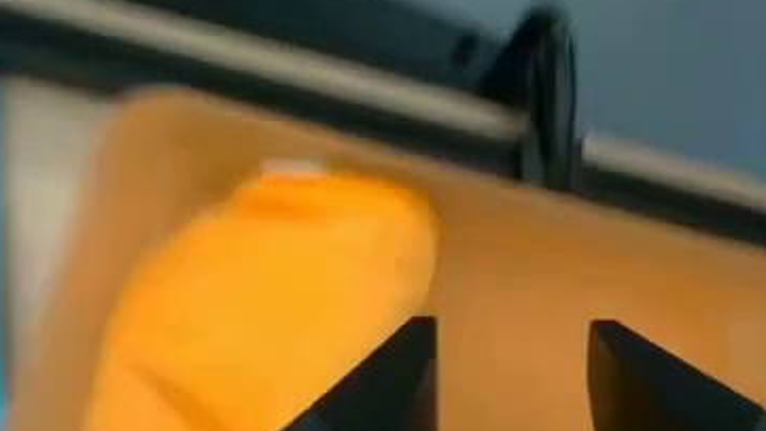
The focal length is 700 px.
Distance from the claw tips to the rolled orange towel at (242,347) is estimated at 0.152 m.
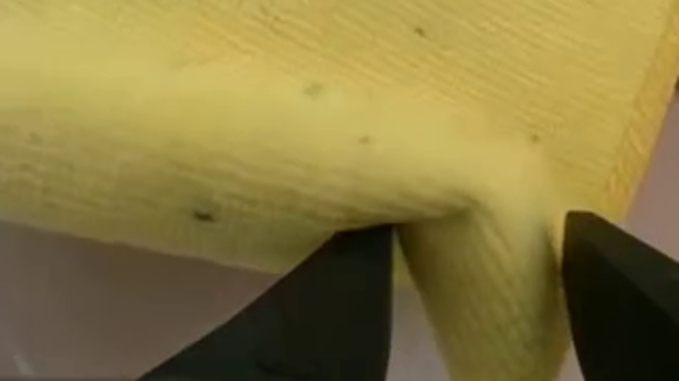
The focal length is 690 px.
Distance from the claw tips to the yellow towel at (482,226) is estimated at 0.012 m.
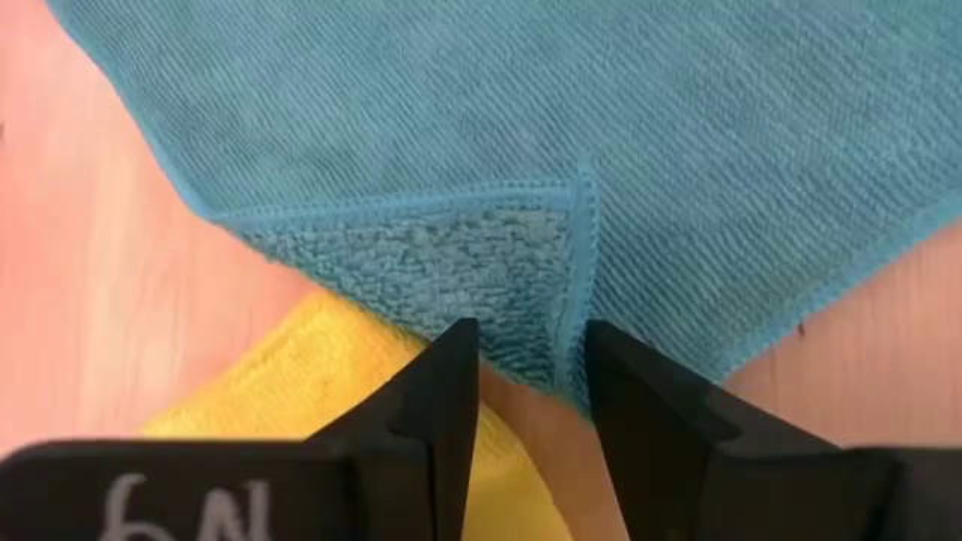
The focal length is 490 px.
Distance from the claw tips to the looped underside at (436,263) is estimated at 0.033 m.
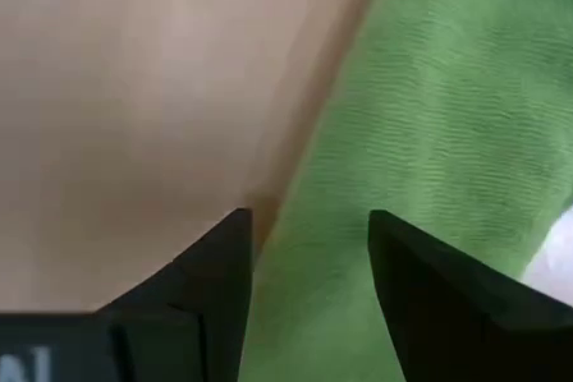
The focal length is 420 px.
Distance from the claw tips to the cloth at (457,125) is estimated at 0.058 m.
